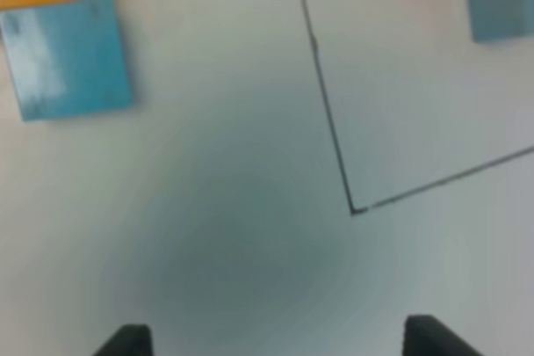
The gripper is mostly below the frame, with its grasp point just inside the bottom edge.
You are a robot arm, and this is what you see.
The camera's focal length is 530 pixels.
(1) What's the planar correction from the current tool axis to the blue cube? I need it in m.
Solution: left: 0.070 and up: 0.049
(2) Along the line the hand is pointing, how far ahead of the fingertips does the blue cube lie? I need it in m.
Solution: 0.109
